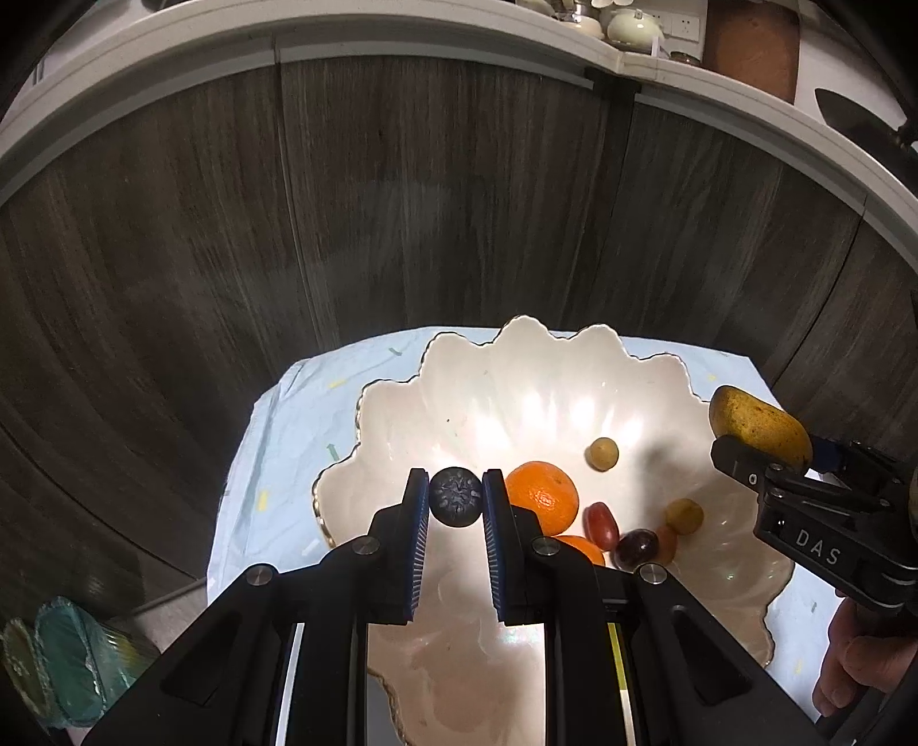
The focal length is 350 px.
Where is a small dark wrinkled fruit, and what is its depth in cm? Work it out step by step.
Location: (454, 485)
Edges: (455, 466), (455, 527)
Apparent size = 527 − 466 = 61 px
Actual size ≈ 2.1 cm
Depth = focal length × actual size / apparent size = 350 × 2.1 / 61 = 12.0 cm
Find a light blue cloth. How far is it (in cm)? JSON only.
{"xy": [301, 426], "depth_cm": 24.8}
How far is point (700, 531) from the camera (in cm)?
19.0
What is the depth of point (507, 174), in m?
0.355
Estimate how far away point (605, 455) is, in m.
0.226
